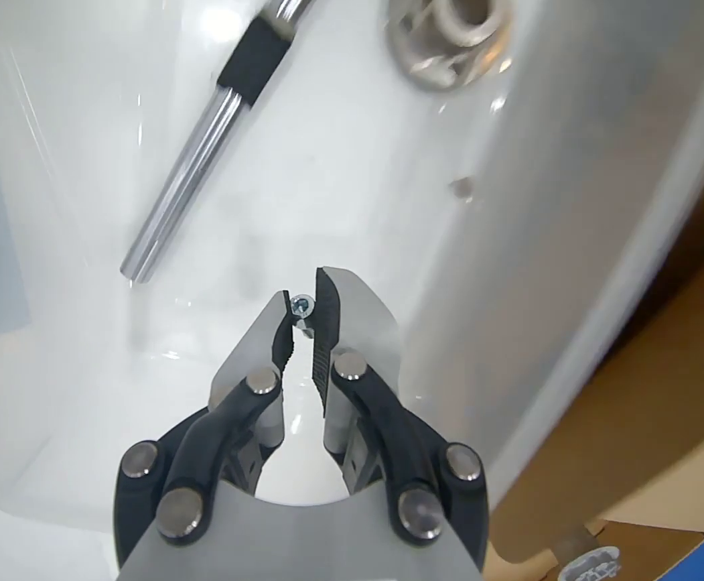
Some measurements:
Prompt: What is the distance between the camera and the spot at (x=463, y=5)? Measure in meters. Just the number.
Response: 0.131

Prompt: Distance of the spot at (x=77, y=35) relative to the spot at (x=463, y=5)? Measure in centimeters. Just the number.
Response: 17.5

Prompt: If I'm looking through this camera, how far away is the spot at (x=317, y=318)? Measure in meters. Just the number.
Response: 0.112

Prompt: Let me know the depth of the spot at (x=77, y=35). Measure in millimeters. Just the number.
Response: 118

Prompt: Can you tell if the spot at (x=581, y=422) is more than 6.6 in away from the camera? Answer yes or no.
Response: No

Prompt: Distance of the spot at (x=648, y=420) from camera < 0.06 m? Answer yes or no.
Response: No

